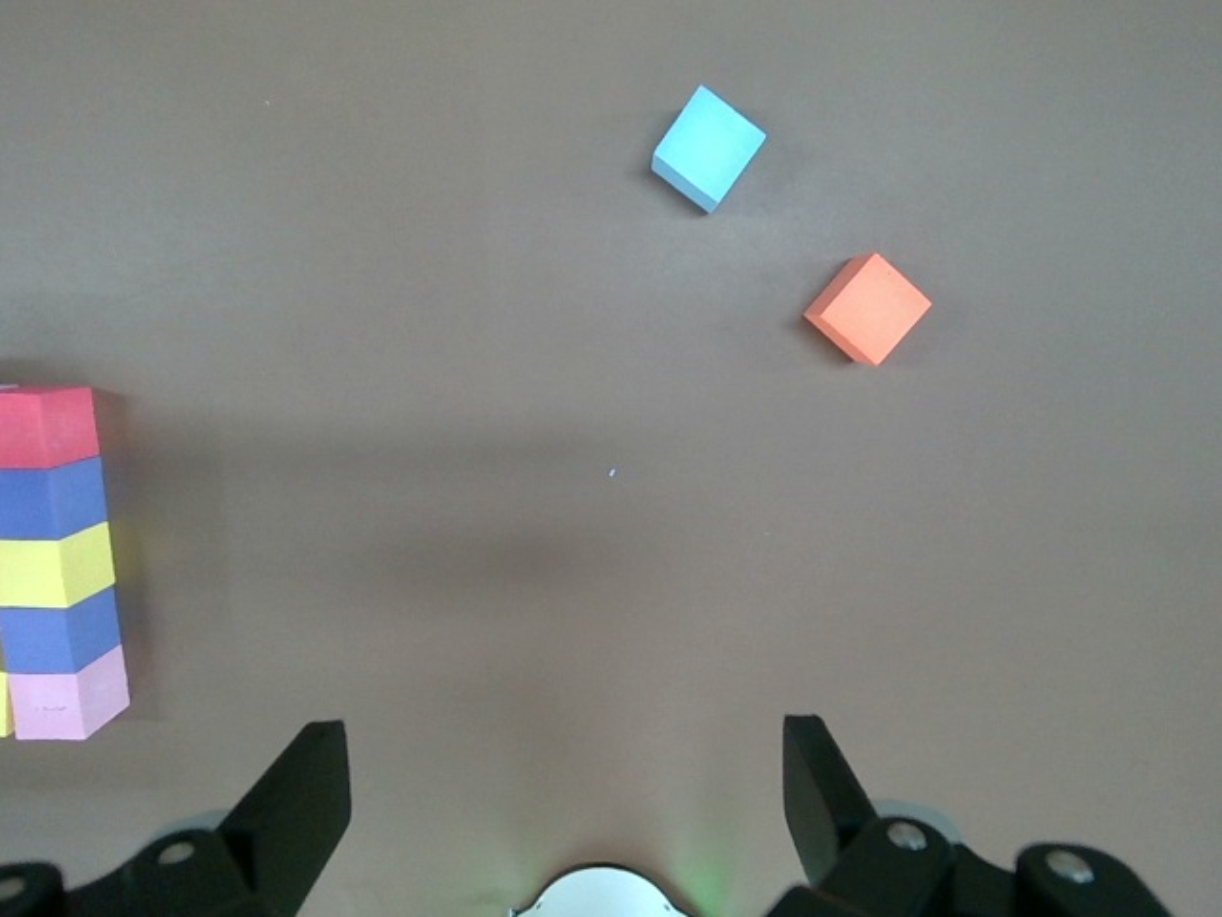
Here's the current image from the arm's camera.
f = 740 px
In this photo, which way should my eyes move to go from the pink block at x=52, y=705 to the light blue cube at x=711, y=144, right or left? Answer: right
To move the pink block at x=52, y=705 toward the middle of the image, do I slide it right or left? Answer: right
